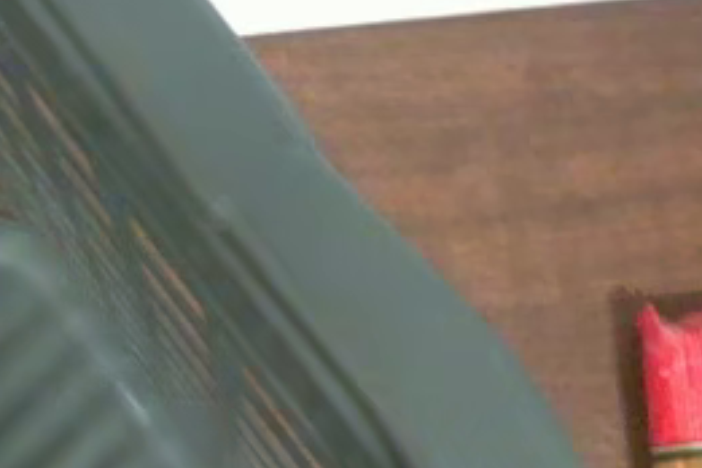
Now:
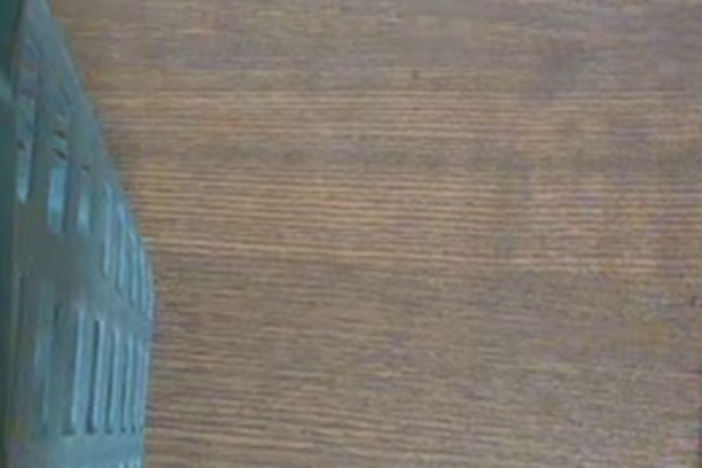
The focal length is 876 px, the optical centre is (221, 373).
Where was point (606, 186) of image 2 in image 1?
[508, 235]
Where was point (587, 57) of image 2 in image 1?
[474, 138]
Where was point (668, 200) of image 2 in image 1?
[558, 239]
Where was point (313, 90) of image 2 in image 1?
hidden
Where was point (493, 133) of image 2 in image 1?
[410, 204]
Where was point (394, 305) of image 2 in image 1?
hidden
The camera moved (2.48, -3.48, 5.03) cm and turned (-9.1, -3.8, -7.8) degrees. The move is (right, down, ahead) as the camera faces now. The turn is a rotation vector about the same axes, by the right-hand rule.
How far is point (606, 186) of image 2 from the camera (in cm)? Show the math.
Match in image 1: (508, 235)
Lens distortion: small
With the camera's turn undone = (508, 235) rotated by (9.1, 3.8, 7.8) degrees = (613, 130)
Parallax in y = 130 − 186 = -56 px
Pixels from centre = 130 − 373 = -243 px
Depth = (focal length × move down − pixels from centre × move ahead) ÷ parallax = (876 × (-3.48) − (-243) × 5.03) ÷ (-56) = (-3048.48 − (-1222.29)) ÷ (-56) = -1826.19 ÷ (-56) = 32.6 cm
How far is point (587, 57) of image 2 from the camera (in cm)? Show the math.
Match in image 1: (474, 138)
Lens distortion: small
With the camera's turn undone = (474, 138) rotated by (9.1, 3.8, 7.8) degrees = (597, 18)
Parallax in y = 18 − 57 = -39 px
Pixels from centre = 18 − 373 = -355 px
Depth = (focal length × move down − pixels from centre × move ahead) ÷ parallax = (876 × (-3.48) − (-355) × 5.03) ÷ (-39) = (-3048.48 − (-1785.65)) ÷ (-39) = -1262.83 ÷ (-39) = 32.4 cm
